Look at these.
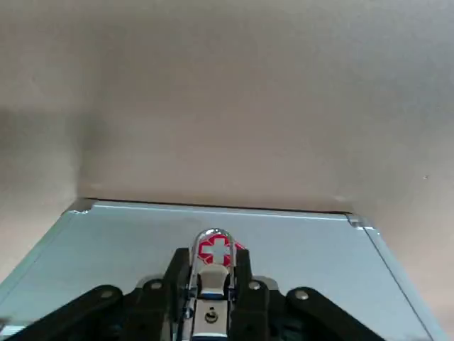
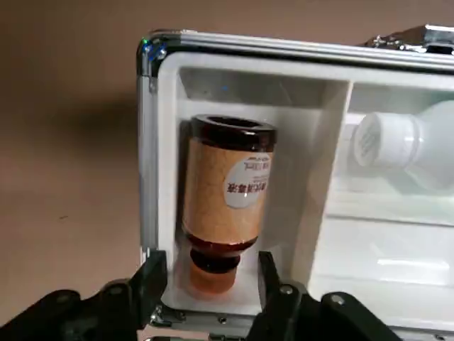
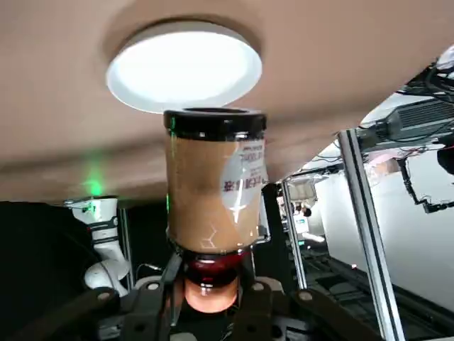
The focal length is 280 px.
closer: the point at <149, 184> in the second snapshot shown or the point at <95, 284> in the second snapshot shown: point at <149, 184> in the second snapshot shown
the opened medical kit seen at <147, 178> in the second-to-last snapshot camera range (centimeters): 13
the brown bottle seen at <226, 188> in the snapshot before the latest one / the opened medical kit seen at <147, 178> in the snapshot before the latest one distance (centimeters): 4
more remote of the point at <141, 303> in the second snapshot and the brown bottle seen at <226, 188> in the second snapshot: brown bottle seen at <226, 188> in the second snapshot
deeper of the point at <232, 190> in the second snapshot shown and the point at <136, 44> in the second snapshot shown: point at <136, 44> in the second snapshot shown
